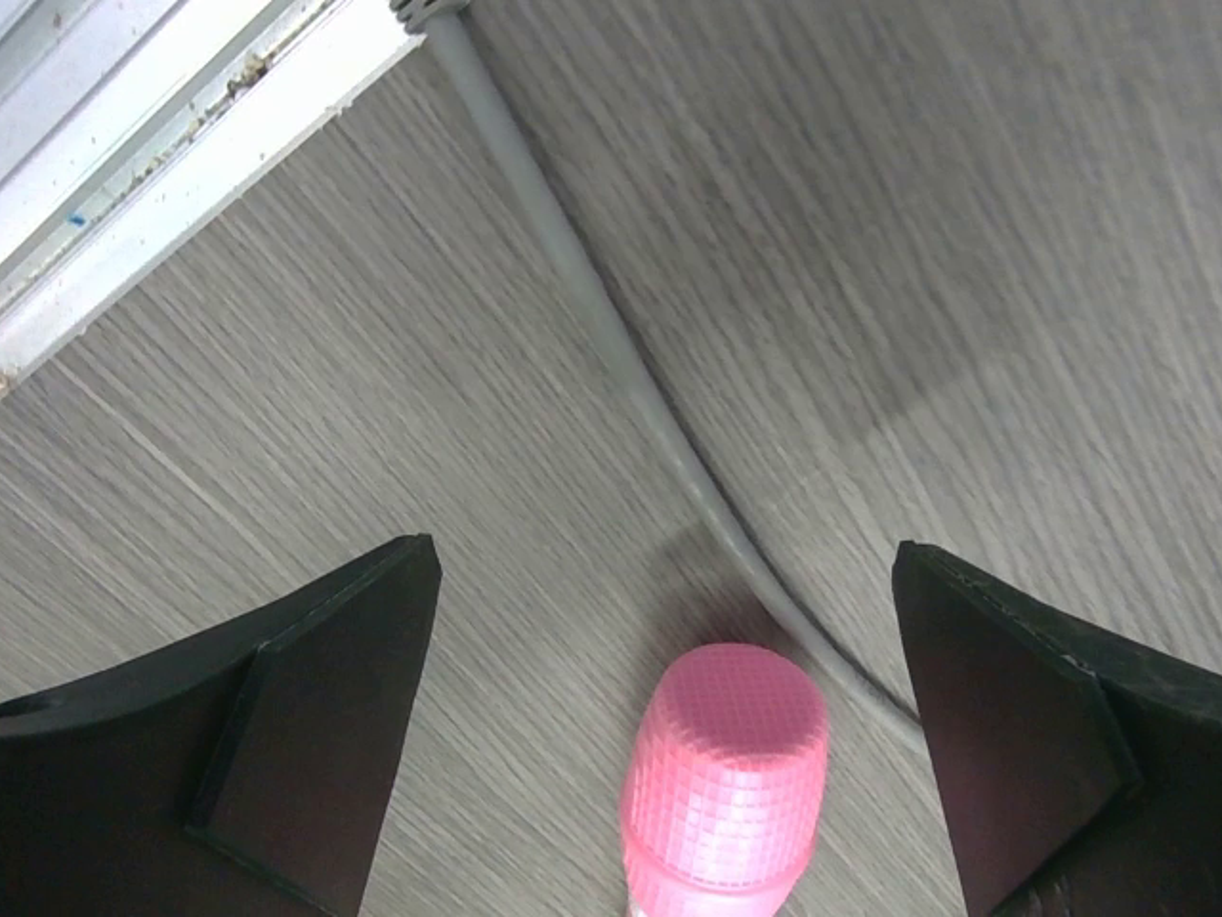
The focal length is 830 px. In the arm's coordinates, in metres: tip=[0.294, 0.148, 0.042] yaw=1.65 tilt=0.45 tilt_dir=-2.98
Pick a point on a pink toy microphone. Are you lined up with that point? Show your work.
Pink toy microphone: pixel (730, 749)
Going straight down, the gripper lands at: (667, 486)
Offset right in the picture: about 0.013 m
Offset up in the picture: about -0.038 m
Picture right, in the arm's axes = (cos(yaw), sin(yaw)) = (cos(1.65), sin(1.65)) = (-0.079, 0.997)
Picture up, in the arm's axes = (-sin(yaw), cos(yaw)) = (-0.997, -0.079)
Move = offset right * picture right + offset up * picture up = 0.013 * (-0.079, 0.997) + (-0.038) * (-0.997, -0.079) = (0.037, 0.016) m
Goal = tip + move = (0.294, 0.148) + (0.037, 0.016) = (0.331, 0.164) m
Distance to move = sqrt(0.037^2 + 0.016^2) = 0.040 m
Lined up (within 0.02 m)? 0.040 >= 0.02, so no
